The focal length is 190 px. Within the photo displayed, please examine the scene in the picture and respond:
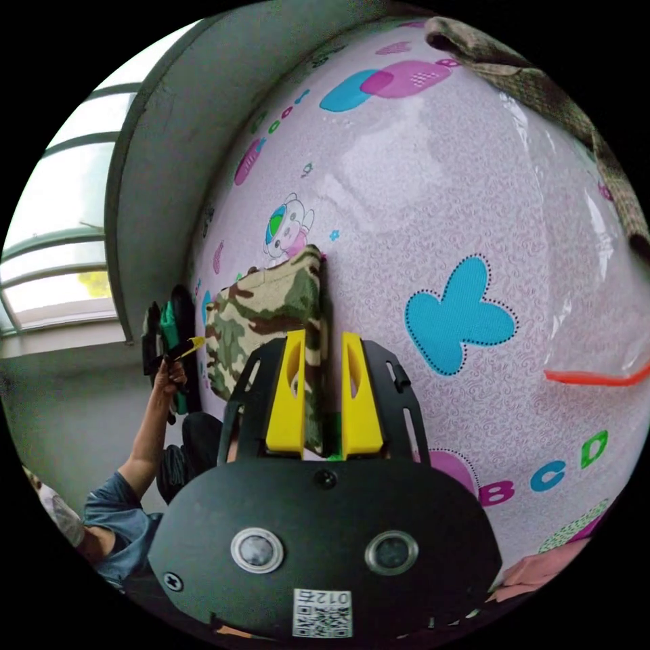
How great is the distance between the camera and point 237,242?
0.362m

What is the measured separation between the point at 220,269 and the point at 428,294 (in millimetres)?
490

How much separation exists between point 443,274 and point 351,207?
0.393 feet

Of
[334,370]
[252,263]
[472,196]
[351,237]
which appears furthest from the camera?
[252,263]

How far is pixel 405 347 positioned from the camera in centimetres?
15.7

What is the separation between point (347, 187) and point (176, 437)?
2.406 meters

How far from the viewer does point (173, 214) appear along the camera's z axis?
560 millimetres

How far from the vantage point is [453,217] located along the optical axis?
0.118m

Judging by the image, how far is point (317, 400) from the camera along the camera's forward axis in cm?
19.8

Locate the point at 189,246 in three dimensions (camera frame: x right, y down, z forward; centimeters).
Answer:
(-67.6, -40.9, 73.7)

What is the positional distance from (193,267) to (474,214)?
2.978 feet

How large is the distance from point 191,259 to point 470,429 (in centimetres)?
101.9

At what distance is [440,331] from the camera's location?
137 mm

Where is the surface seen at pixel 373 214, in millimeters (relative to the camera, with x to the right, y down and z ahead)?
(47, -114, 165)

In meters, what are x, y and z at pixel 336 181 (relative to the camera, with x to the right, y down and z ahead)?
(0.012, -0.178, 0.188)

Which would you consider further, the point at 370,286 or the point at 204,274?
the point at 204,274

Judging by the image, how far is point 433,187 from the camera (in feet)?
0.405

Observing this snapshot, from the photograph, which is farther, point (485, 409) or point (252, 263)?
point (252, 263)

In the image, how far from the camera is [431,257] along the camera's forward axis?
136 millimetres

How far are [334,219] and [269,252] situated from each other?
13.4 centimetres

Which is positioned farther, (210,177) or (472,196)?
(210,177)

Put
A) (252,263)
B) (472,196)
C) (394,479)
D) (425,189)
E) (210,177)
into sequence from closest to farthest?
1. (394,479)
2. (472,196)
3. (425,189)
4. (252,263)
5. (210,177)

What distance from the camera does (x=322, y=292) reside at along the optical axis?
0.215 metres
